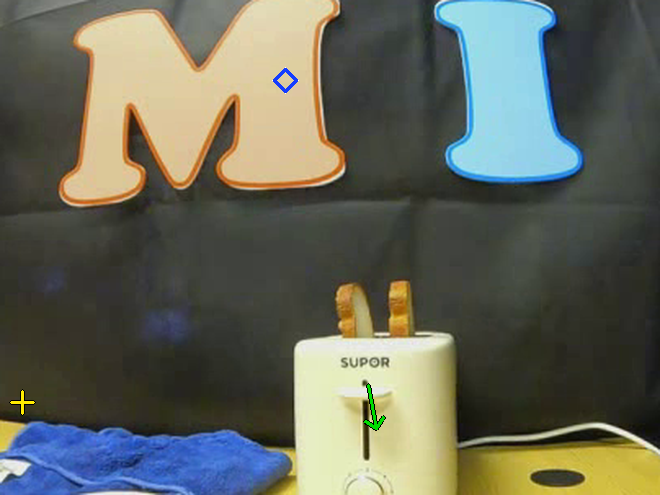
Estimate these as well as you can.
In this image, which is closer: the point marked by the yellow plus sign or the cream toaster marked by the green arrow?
the cream toaster marked by the green arrow
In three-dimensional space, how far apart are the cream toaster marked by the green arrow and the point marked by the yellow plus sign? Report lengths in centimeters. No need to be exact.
61 centimeters
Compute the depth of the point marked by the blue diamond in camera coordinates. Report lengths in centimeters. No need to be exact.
63 centimeters
